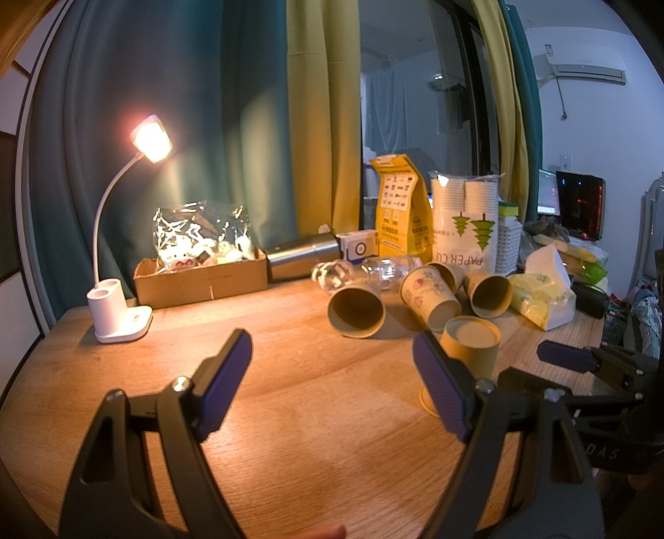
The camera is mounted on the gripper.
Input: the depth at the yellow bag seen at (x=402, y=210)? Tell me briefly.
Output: It's 53.0cm away.
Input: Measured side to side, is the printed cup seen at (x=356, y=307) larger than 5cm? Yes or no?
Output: Yes
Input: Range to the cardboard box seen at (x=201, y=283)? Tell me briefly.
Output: 41.9cm from the camera.
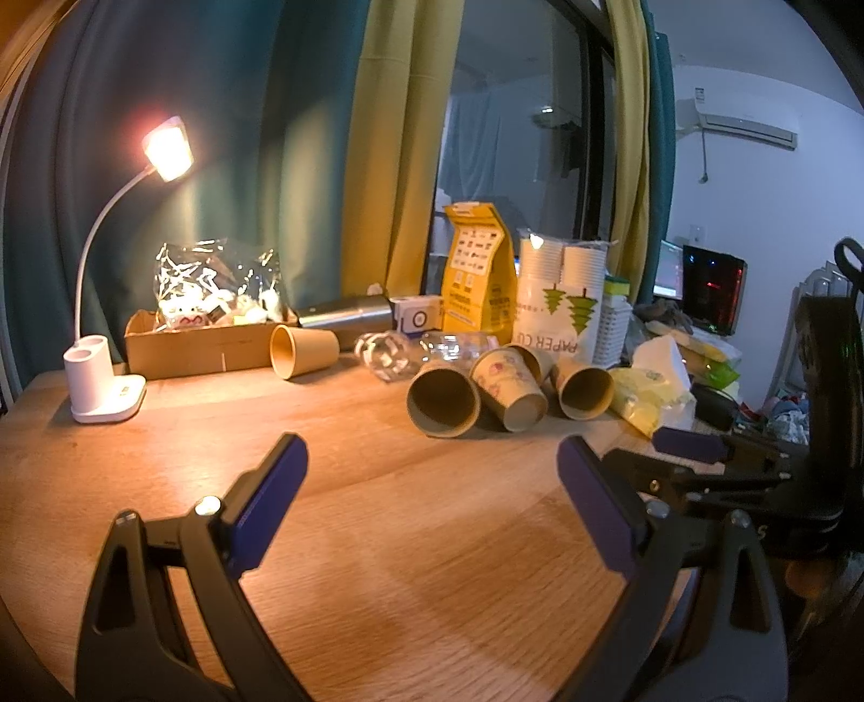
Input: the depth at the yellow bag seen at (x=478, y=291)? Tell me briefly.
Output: It's 54.8cm away.
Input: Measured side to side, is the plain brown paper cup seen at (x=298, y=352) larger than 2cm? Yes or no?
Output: Yes
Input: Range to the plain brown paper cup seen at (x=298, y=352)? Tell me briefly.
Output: 39.5cm from the camera.
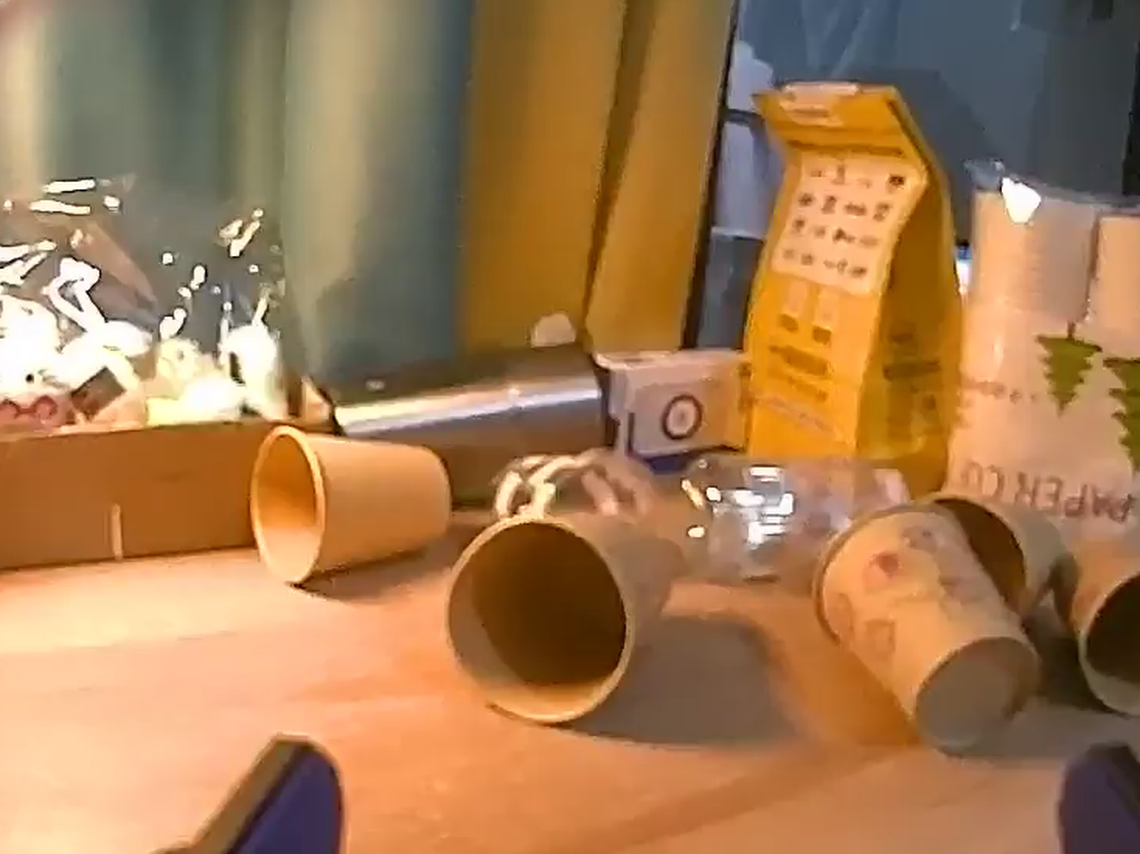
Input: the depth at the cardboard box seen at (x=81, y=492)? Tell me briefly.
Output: It's 38.0cm away.
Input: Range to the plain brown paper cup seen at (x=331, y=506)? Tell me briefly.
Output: 39.6cm from the camera.
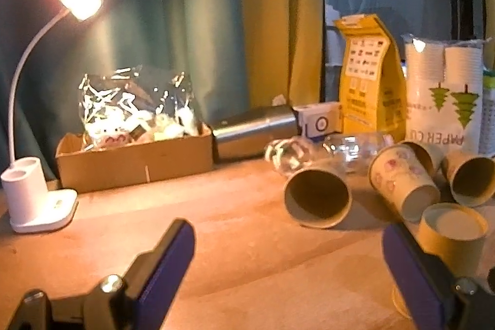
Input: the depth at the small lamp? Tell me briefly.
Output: It's 28.3cm away.
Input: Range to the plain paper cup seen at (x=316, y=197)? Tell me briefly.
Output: 36.9cm from the camera.
